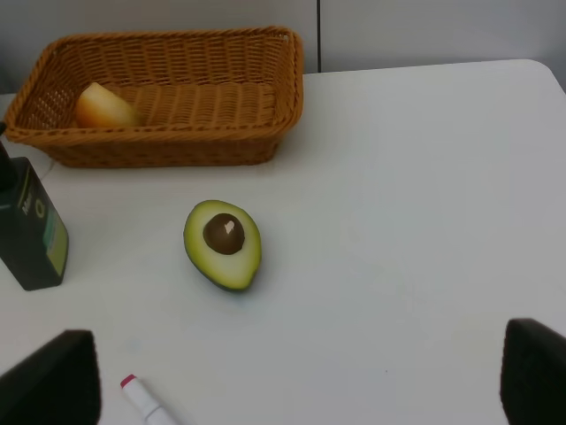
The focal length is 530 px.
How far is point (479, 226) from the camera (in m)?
0.488
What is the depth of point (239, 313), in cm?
44.2
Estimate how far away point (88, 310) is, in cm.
45.5
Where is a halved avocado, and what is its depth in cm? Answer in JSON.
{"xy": [224, 243], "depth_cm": 44.0}
